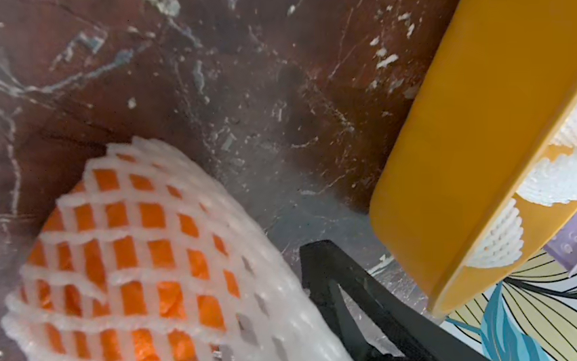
Q: Judging by depth only, is the surface at (26, 60) nearer to the viewer than the surface at (423, 159)? Format: JSON
A: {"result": true}
Q: camera to the surface at (346, 240) distance pls
Measure in cm. Format: JSON
A: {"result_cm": 29.2}
Q: Tell me how far into the scene the surface at (211, 243) sits, measured from the camera. Measure in cm. Format: JSON
A: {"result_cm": 12.1}
